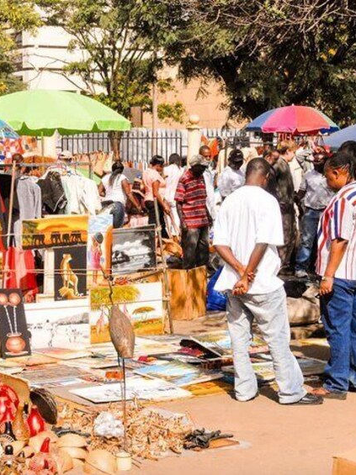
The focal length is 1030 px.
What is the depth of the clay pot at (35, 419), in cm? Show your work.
Edges: (31, 407), (38, 434)
True size: about 18.0 cm
Apparent size = sqrt((38 - 31)^2 + (434 - 407)^2) = 28 px
Distance from the camera = focal length * true size / apparent size = 1030 * 18.0 / 28 = 662.1 cm
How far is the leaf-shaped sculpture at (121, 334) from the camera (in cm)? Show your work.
Edges: (116, 304), (127, 358)
True size: about 36.2 cm
Apparent size = sqrt((127 - 116)^2 + (358 - 304)^2) = 55 px
Distance from the camera = focal length * true size / apparent size = 1030 * 36.2 / 55 = 677.9 cm
